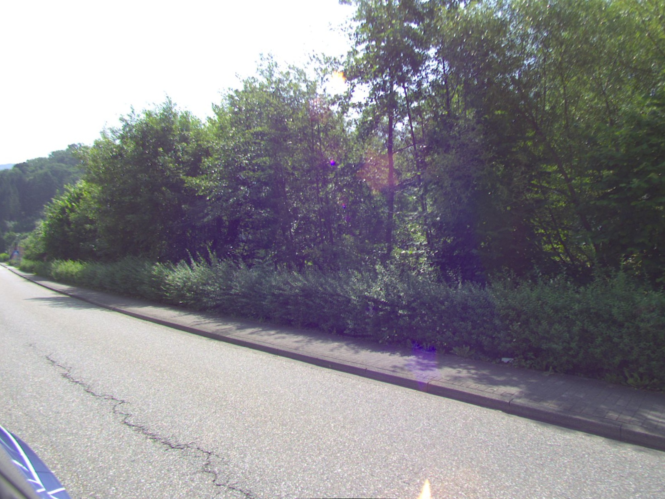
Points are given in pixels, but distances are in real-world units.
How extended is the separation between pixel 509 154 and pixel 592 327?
4.30 meters

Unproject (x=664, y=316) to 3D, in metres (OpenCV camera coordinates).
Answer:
(3.81, 0.75, 4.59)

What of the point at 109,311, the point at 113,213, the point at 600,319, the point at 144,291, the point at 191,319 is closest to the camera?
the point at 600,319

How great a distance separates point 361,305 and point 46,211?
43214 mm

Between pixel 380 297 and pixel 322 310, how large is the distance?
1.53 metres

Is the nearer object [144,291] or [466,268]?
[466,268]

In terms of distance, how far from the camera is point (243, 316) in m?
11.2

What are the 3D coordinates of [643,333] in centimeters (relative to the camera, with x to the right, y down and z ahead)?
(355, 93, 458)

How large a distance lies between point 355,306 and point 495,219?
3.36 metres

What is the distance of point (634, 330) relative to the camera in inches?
186

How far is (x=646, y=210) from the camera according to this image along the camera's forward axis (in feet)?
19.9

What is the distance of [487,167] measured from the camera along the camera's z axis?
711 centimetres

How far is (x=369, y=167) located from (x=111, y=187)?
60.8ft

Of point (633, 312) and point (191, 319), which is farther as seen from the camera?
point (191, 319)

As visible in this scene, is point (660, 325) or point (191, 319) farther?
point (191, 319)

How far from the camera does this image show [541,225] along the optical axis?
31.0 ft

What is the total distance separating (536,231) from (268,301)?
610 centimetres

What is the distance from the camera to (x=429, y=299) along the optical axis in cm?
706

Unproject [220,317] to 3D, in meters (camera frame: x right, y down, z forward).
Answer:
(-3.09, 1.83, 11.62)

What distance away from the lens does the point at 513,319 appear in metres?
5.76

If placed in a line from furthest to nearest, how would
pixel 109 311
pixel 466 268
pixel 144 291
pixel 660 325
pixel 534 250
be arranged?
pixel 144 291 → pixel 109 311 → pixel 466 268 → pixel 534 250 → pixel 660 325

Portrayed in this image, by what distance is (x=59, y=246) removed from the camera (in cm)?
3848

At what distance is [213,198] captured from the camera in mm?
15747
